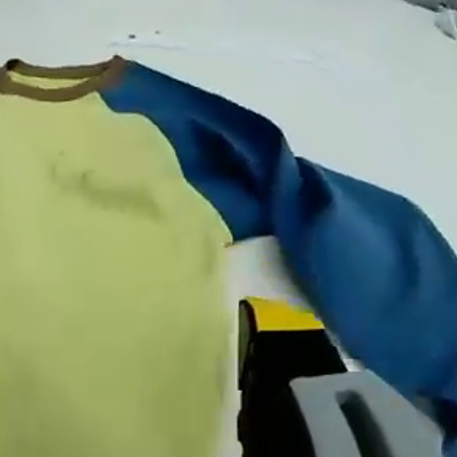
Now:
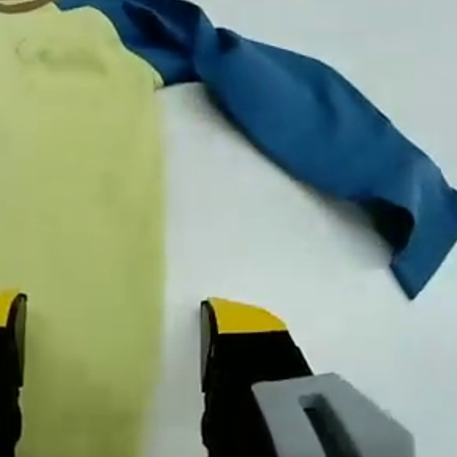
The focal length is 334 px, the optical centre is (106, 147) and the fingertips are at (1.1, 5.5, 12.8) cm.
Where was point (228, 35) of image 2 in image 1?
[317, 180]
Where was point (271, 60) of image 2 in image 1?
[360, 215]
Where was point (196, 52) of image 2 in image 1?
[275, 197]
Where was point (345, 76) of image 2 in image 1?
[428, 215]
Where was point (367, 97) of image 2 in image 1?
[446, 238]
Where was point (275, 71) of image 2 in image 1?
[364, 232]
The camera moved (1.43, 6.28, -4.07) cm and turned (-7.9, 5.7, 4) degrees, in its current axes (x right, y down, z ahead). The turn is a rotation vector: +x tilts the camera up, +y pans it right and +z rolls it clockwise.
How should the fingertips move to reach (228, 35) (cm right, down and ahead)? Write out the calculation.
Same point in image 1: (317, 180)
Lens distortion: too large to triangulate
Estimated depth: about 20.3 cm
Right of the camera: about 8.1 cm
Down from the camera: about -7.5 cm
Offset = (right, down, depth) - fingertips = (8.1, -7.5, 20.3) - (1.1, 5.5, 12.8) = (7.0, -13.0, 7.5) cm
Would the fingertips close on that exact spot? no
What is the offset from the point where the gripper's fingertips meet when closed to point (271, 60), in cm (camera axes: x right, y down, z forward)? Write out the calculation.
Same point in image 1: (360, 215)
Lens distortion: too large to triangulate
Estimated depth: about 19.7 cm
Right of the camera: about 10.9 cm
Down from the camera: about -5.8 cm
Offset = (right, down, depth) - fingertips = (10.9, -5.8, 19.7) - (1.1, 5.5, 12.8) = (9.8, -11.3, 6.9) cm
Would the fingertips close on that exact spot? no
